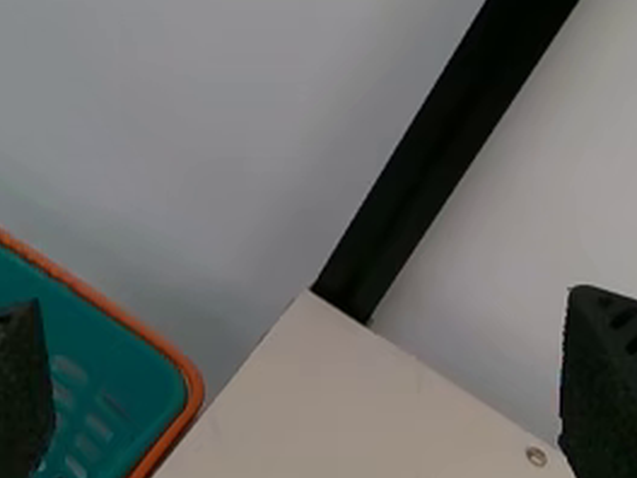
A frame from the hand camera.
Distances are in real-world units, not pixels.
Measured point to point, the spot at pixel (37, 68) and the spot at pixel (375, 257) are 27 cm apart.
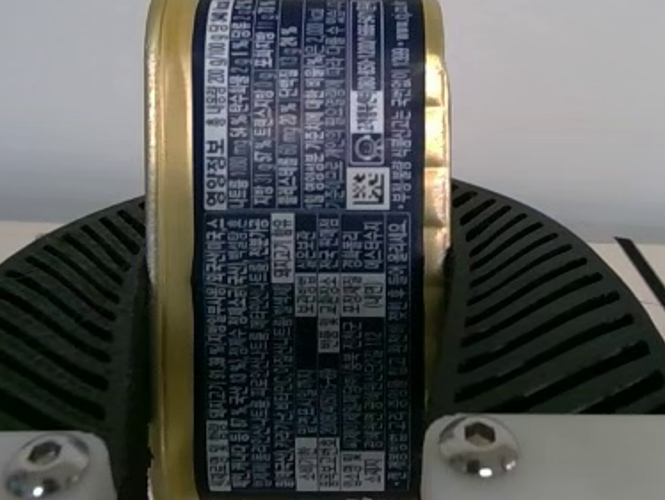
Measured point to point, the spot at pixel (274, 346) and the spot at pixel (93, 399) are 3 cm apart.
